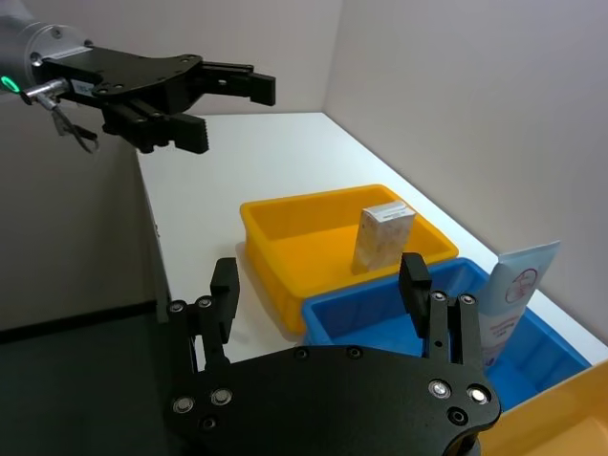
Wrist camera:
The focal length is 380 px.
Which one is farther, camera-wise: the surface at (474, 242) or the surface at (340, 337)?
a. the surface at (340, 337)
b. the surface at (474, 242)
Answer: b.
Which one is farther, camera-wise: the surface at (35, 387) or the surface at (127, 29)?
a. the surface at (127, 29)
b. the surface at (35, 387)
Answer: b.
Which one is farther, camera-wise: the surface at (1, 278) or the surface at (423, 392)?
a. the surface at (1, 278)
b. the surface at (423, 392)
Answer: a.
